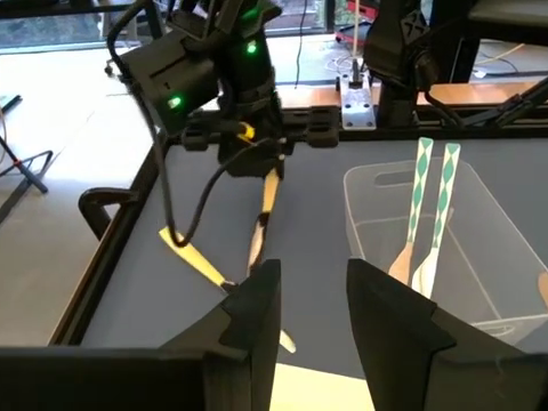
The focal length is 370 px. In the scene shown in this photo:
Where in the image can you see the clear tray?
[429,188]

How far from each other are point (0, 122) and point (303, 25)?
2.31 metres

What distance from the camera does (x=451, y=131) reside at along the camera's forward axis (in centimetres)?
55.0

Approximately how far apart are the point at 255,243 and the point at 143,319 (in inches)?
5.58

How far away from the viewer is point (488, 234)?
362mm

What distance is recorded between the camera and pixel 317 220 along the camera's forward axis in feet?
1.50

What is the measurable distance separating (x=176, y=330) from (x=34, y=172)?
2083 mm

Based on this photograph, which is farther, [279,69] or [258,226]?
[279,69]

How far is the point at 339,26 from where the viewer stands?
304.1cm

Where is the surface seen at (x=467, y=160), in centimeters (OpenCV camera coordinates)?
(27.4, -6.4, 51.8)

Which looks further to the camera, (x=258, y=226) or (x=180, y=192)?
(x=180, y=192)

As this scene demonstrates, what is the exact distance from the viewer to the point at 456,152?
38.9cm

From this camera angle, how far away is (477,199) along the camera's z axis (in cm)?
37.2

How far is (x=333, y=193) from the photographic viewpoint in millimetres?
490

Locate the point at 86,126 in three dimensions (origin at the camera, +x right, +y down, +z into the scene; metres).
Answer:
(-1.196, -0.505, 2.361)

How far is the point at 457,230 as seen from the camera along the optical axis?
41.7 cm

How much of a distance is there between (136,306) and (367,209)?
278mm

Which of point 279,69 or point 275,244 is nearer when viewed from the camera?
point 275,244
